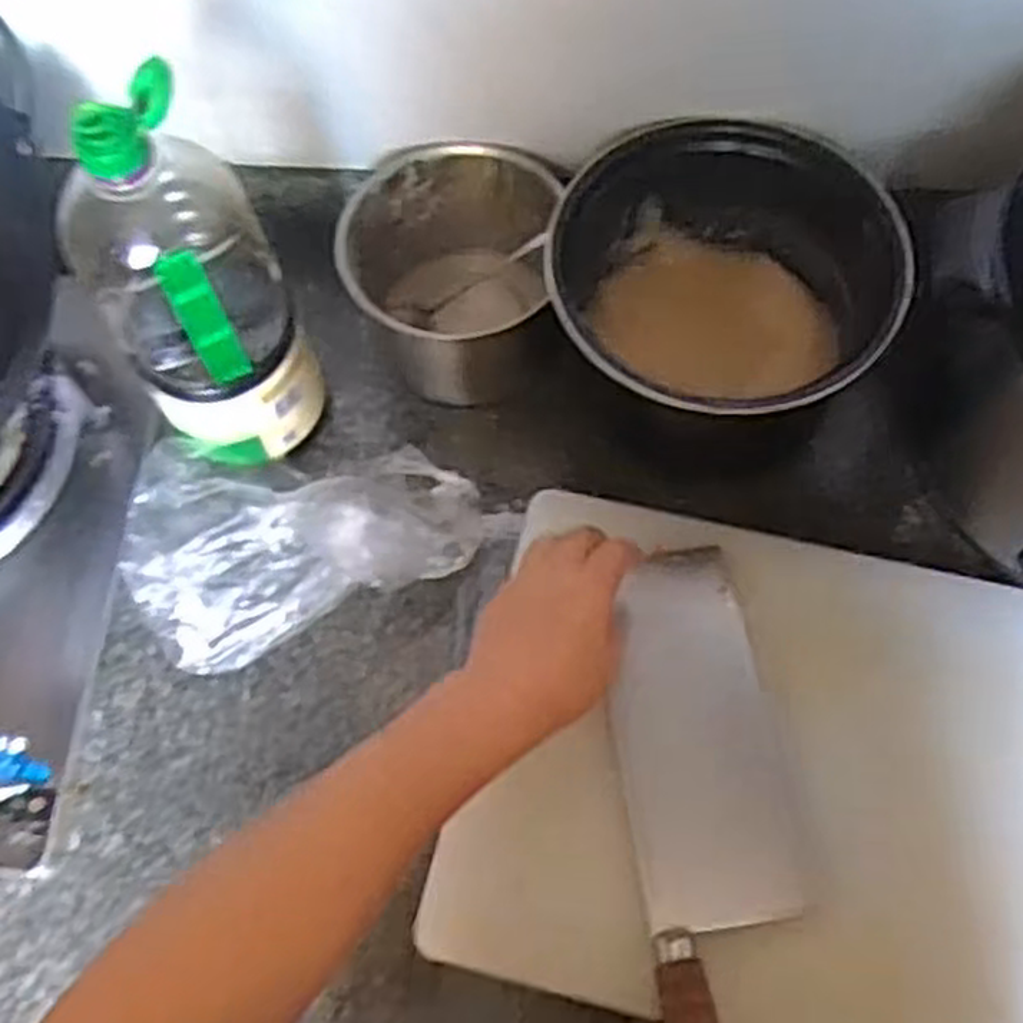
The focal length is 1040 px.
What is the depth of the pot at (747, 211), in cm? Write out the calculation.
Opposite edges: (544, 283), (916, 283)
Physical span ~ 24.7 cm
Apparent span = 916 - 544 = 372 px
Distance from the camera = focal length * physical span / apparent span = 1040 * 24.7 / 372 = 69.1 cm
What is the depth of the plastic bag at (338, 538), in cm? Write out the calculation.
Opposite edges: (146, 626), (472, 480)
Physical span ~ 22.7 cm
Apparent span = sqrt((472 - 146)**2 + (626 - 480)**2) = 357 px
Distance from the camera = focal length * physical span / apparent span = 1040 * 22.7 / 357 = 66.1 cm
